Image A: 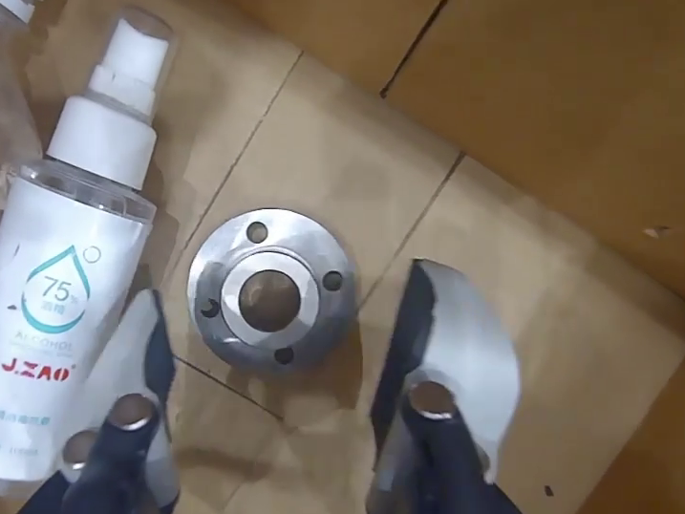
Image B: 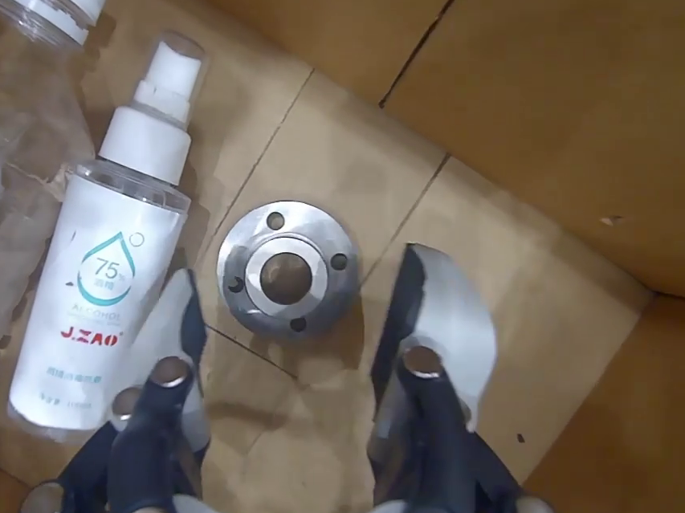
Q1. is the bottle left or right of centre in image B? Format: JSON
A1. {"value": "left"}

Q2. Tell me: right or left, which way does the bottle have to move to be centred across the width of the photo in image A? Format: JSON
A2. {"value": "right"}

